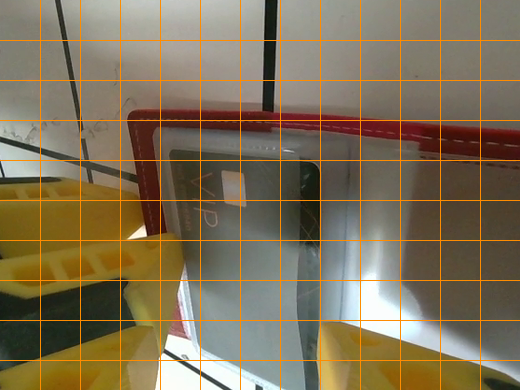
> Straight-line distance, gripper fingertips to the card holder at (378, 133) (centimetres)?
around 6 centimetres
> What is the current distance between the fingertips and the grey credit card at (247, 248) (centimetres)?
around 3 centimetres
